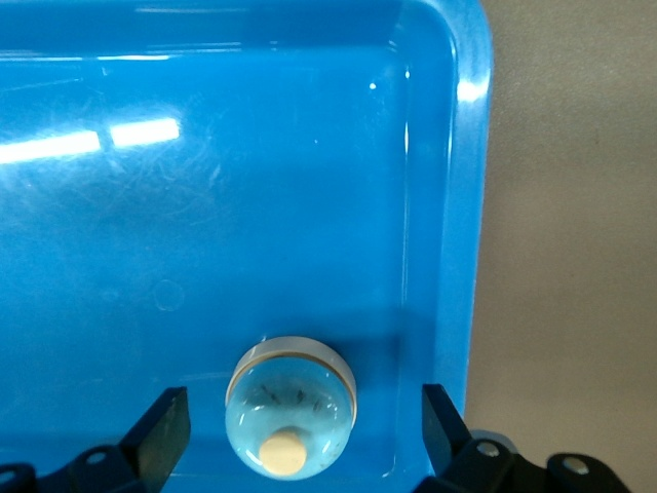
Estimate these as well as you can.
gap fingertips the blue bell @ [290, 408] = 0.010 meters.
